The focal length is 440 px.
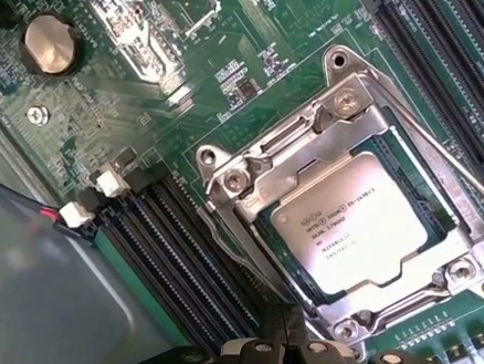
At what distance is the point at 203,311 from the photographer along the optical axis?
175 millimetres

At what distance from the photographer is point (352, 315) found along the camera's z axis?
6.23 inches

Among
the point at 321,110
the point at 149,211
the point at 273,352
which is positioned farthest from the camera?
the point at 149,211

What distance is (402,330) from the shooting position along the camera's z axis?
16.2cm

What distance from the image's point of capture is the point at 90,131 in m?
0.17

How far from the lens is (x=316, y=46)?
5.76 inches

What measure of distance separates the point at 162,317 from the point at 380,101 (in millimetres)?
121

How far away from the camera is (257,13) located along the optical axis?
14.8cm

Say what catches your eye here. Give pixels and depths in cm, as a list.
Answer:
- green board [259,31]: 14.9 cm
- round coin battery [50,46]: 16.1 cm
- socket [352,219]: 14.9 cm

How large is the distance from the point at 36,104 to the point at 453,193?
159mm

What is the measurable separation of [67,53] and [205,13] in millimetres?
52

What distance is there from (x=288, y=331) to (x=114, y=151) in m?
0.10

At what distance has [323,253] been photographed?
0.15m

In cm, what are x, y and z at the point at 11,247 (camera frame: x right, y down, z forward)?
(-8.0, 2.3, 15.0)

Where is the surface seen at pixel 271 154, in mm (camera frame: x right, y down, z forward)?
(10, -9, 151)

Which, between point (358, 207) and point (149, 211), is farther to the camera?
point (149, 211)

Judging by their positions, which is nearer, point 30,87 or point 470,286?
point 470,286

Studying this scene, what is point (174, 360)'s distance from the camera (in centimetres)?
9.9
